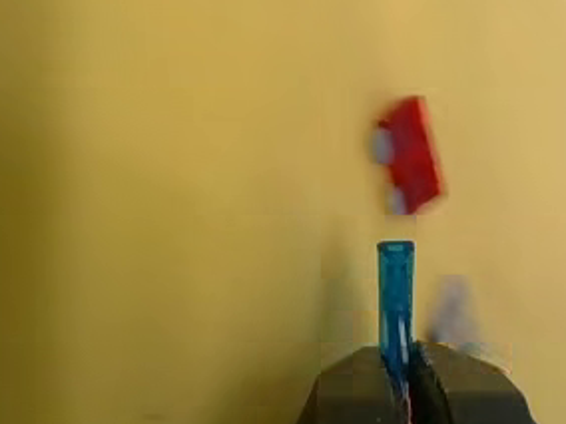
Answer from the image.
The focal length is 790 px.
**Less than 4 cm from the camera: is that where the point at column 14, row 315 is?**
no

